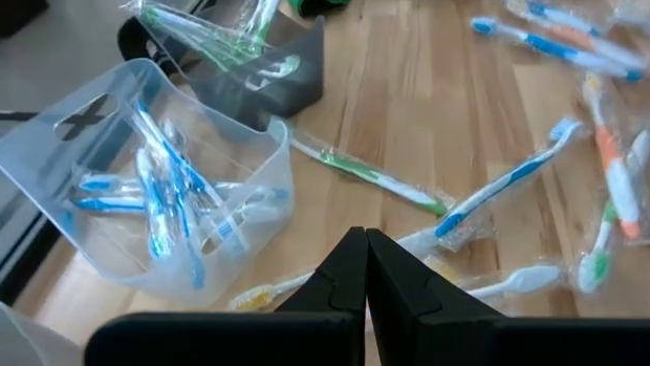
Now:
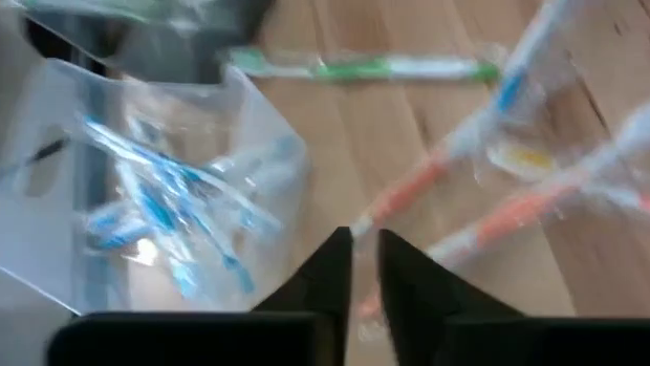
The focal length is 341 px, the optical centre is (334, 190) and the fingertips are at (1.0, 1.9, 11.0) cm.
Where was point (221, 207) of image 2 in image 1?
[208, 216]
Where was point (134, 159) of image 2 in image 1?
[158, 150]
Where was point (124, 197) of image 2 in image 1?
[130, 174]
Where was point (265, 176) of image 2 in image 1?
[255, 210]
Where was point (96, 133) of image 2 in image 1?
[139, 117]
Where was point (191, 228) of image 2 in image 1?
[175, 220]
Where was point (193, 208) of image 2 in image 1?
[185, 206]
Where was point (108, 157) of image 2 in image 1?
[134, 139]
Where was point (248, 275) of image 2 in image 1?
[203, 275]
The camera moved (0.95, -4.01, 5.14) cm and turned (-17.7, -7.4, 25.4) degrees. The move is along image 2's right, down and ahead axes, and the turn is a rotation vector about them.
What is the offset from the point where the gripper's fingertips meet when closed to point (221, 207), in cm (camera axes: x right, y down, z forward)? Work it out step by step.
Match in image 1: (208, 216)
Lens distortion: small
Corrected for the turn = (208, 216) rotated by (17.7, 7.4, -25.4) degrees = (254, 155)
Disparity in y = 155 - 207 = -52 px
Pixels from centre = 155 - 190 = -35 px
Depth = (focal length * move down - pixels from centre * move ahead) / disparity = (341 * (-4.01) - (-35) * 5.14) / (-52) = (-1367.41 - (-179.9)) / (-52) = -1187.51 / (-52) = 22.8 cm
Right of the camera = (x - centre x) * depth / focal length = (221 - 334) * 22.8 / 341 = -7.6 cm
Down from the camera = (y - centre y) * depth / focal length = (207 - 190) * 22.8 / 341 = 1.1 cm
From the fingertips = (right, down, depth) - fingertips = (-7.6, 1.1, 22.8) - (1.0, 1.9, 11.0) = (-8.6, -0.8, 11.8) cm
Would closing now pinch that exact spot? no
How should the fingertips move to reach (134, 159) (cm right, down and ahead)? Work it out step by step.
Match in image 1: (158, 150)
Lens distortion: small
Corrected for the turn = (158, 150) rotated by (17.7, 7.4, -25.4) degrees = (180, 118)
Disparity in x = 180 - 134 = 46 px
Pixels from centre = 180 - 334 = -154 px
Depth = (focal length * move right - pixels from centre * move ahead) / disparity = (341 * 0.95 - (-154) * 5.14) / 46 = (323.95 - (-791.56)) / 46 = 1115.51 / 46 = 24.3 cm
Right of the camera = (x - centre x) * depth / focal length = (134 - 334) * 24.3 / 341 = -14.3 cm
Down from the camera = (y - centre y) * depth / focal length = (159 - 190) * 24.3 / 341 = -2.2 cm
From the fingertips = (right, down, depth) - fingertips = (-14.3, -2.2, 24.3) - (1.0, 1.9, 11.0) = (-15.3, -4.1, 13.3) cm
Would closing now pinch that exact spot? no
